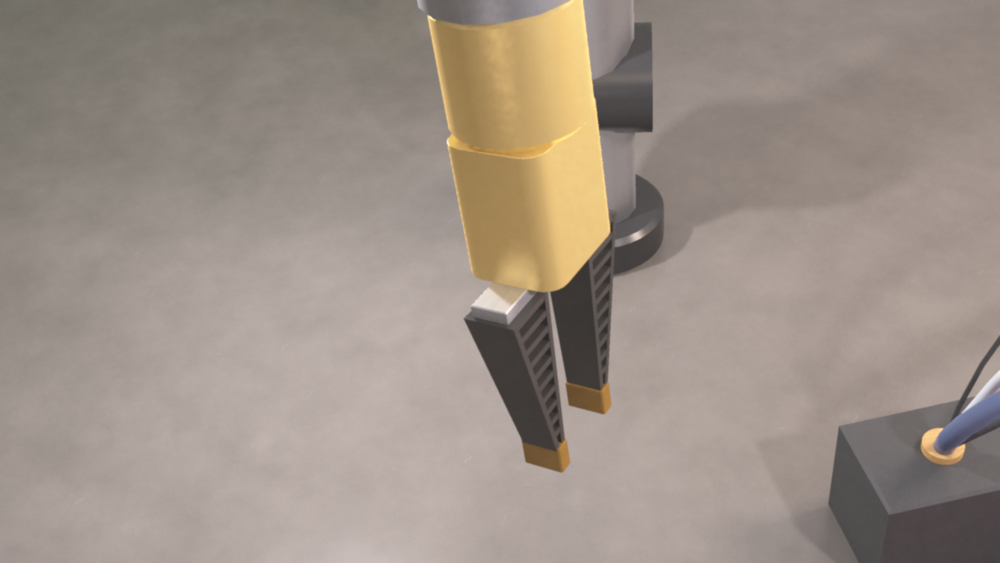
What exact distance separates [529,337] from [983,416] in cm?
30.9

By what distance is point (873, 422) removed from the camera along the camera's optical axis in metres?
0.777

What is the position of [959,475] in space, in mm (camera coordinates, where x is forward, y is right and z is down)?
(742, 265, 112)

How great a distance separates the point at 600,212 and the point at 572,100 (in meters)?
0.065

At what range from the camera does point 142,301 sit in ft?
3.405

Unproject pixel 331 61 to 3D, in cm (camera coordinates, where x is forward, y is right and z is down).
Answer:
(129.6, -17.0, -22.1)

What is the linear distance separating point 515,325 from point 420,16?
90.5 cm

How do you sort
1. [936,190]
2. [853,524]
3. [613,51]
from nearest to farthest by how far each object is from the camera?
[853,524], [613,51], [936,190]

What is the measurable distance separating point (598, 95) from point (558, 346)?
188 millimetres

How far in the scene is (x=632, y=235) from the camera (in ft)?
3.272

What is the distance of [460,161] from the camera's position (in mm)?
486

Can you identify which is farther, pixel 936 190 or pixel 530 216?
pixel 936 190

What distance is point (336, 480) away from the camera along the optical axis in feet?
2.883

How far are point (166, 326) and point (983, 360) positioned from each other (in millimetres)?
609

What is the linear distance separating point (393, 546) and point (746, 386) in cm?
27.4

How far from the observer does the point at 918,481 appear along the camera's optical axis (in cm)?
74.1

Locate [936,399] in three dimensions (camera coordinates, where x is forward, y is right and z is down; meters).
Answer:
(0.891, 0.302, 0.082)

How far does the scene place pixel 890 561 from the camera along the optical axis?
29.82 inches

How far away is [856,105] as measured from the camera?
1.165m

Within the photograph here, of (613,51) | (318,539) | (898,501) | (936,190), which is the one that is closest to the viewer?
(898,501)

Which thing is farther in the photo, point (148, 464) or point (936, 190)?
point (936, 190)

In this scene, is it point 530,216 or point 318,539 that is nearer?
point 530,216

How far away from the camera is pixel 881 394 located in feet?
2.947
